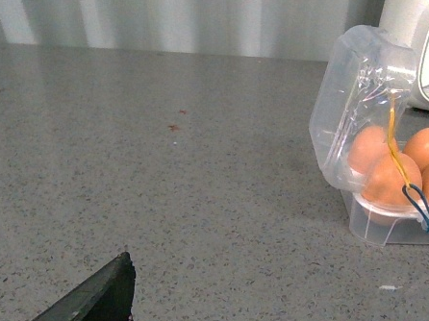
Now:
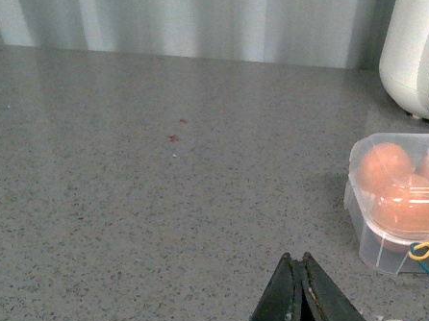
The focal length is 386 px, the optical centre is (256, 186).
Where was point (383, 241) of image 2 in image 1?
[370, 214]
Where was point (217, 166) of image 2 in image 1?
[216, 152]
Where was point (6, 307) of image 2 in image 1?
[22, 275]
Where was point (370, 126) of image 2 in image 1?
hidden
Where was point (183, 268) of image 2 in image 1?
[185, 241]
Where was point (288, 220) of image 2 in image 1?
[283, 199]
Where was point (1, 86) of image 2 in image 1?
[6, 82]
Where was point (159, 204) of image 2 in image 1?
[161, 186]
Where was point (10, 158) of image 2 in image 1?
[18, 146]
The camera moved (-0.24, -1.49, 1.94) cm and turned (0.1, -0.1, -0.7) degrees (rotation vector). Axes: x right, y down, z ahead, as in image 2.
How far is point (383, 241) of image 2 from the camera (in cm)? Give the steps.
Same point in image 1: (370, 214)
Lens distortion: small
Without the rotation = (370, 214) rotated by (-0.1, 0.1, 0.7) degrees = (370, 216)
Parallax in y = 216 - 241 = -25 px
Pixels from centre = 216 - 186 = 30 px
Depth = (focal length * move down - pixels from centre * move ahead) / parallax = (386 * (-1.49) - 30 * 1.94) / (-25) = (-575.14 - 58.2) / (-25) = -633.34 / (-25) = 25.3 cm
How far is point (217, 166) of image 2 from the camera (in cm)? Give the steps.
Same point in image 1: (216, 152)
Lens distortion: small
Without the rotation = (216, 152) rotated by (-0.1, 0.1, 0.7) degrees = (217, 152)
Parallax in y = 152 - 166 = -14 px
Pixels from centre = 152 - 186 = -34 px
Depth = (focal length * move down - pixels from centre * move ahead) / parallax = (386 * (-1.49) - (-34) * 1.94) / (-14) = (-575.14 - (-65.96)) / (-14) = -509.18 / (-14) = 36.4 cm
